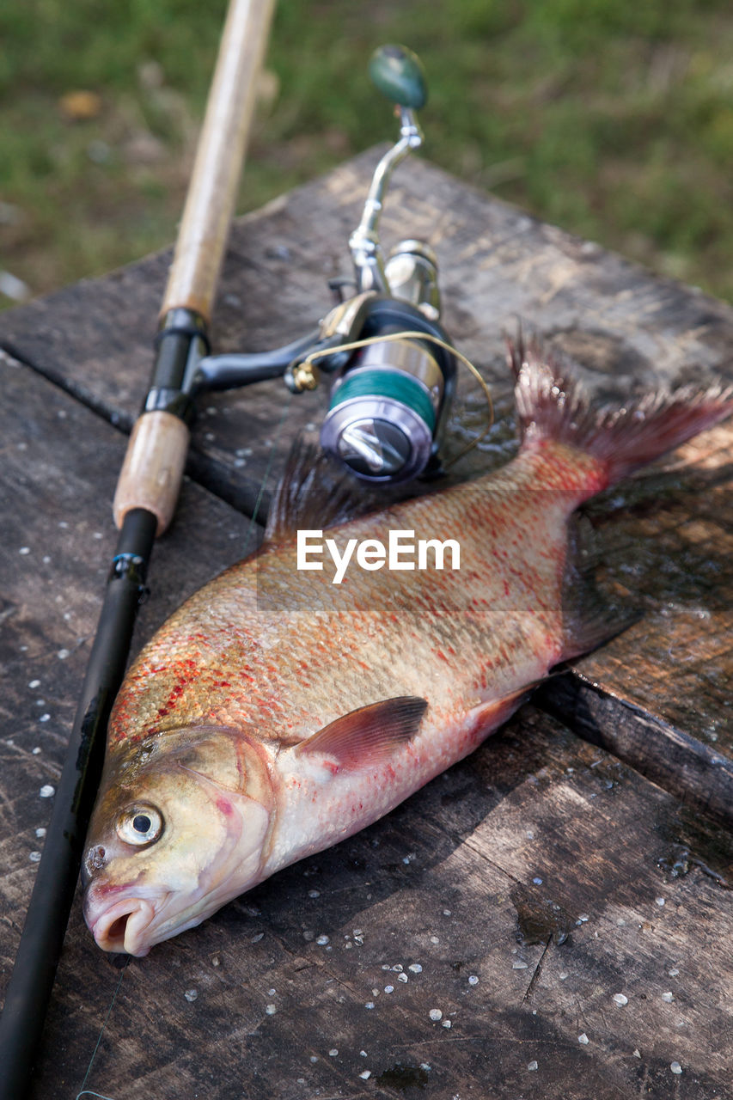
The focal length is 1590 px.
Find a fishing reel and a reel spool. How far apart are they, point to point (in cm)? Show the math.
Fishing reel: pixel (371, 330), depth: about 46.5 cm
Reel spool: pixel (391, 396), depth: about 44.1 cm
Offset across the image: about 2.2 cm
Depth offset = 46.5 - 44.1 = 2.4 cm
Distance = sqrt(offset across the image^2 + depth offset^2) = sqrt(2.2^2 + 2.4^2) = 3.3 cm
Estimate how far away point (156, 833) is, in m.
0.368
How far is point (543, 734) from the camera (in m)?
0.423
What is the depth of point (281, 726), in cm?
39.0
